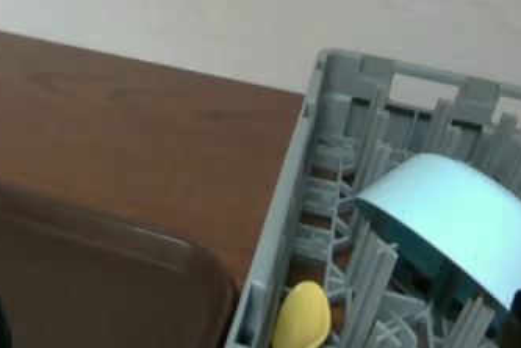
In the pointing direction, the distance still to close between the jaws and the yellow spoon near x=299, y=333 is 5.5 inches.
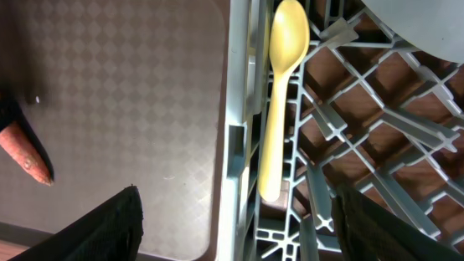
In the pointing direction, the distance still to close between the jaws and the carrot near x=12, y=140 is 6.6 inches.
